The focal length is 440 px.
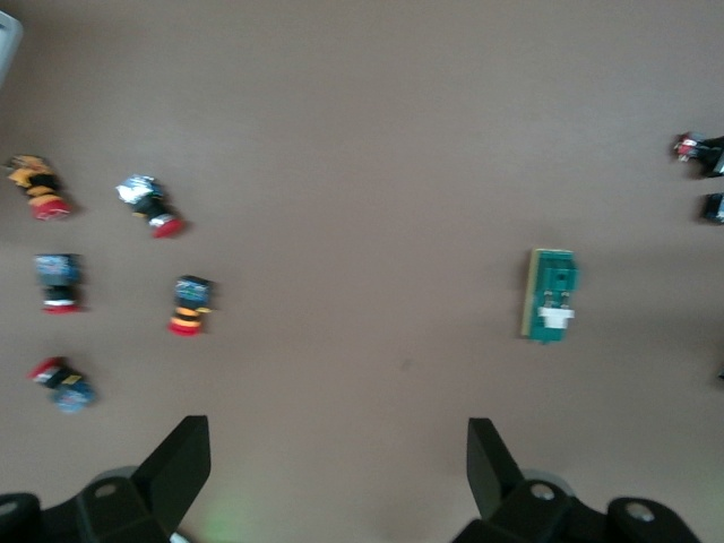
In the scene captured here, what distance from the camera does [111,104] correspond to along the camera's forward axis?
21.60 inches

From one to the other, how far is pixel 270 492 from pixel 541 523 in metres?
0.642

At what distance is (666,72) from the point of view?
21.73 inches

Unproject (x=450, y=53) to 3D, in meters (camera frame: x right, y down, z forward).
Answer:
(0.106, -0.278, 0.544)

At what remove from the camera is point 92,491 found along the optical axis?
0.343 ft

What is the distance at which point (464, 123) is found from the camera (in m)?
0.559

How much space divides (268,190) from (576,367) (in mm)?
491

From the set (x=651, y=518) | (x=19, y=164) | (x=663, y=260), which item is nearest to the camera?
(x=651, y=518)

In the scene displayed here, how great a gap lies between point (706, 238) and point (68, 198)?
854mm

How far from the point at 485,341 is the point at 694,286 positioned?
29.7 centimetres

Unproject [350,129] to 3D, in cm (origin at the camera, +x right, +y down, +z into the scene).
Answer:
(-2.0, -18.7, 55.8)

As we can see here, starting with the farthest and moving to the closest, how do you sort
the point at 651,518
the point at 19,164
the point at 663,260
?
the point at 663,260 > the point at 19,164 > the point at 651,518

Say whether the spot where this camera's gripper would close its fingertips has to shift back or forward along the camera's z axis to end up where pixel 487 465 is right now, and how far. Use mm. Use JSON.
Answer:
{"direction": "back", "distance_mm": 41}

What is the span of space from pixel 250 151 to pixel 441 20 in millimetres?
288

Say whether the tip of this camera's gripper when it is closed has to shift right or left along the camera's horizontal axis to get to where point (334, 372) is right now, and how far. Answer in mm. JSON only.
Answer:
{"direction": "left", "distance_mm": 34}

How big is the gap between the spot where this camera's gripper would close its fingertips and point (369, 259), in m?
0.432

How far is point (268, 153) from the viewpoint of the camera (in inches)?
22.12

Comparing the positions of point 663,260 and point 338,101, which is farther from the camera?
point 663,260

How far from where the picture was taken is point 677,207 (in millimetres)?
582

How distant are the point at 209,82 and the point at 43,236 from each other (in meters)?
0.303

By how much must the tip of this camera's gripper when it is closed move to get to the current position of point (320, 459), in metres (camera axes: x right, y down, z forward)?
(-0.055, 0.206, 0.475)

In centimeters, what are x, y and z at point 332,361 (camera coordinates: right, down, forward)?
(-4.7, 11.9, 61.2)

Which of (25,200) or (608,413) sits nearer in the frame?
(25,200)

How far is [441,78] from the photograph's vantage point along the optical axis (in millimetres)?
549

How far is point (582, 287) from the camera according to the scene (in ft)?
1.968

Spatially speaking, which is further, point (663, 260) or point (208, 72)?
point (663, 260)

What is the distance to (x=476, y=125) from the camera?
22.04 inches
